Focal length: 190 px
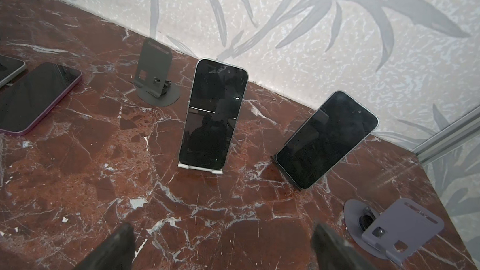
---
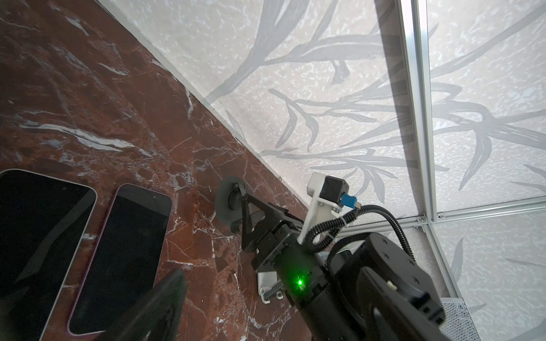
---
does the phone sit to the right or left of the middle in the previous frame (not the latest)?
Right.
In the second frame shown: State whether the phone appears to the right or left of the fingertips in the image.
Left.
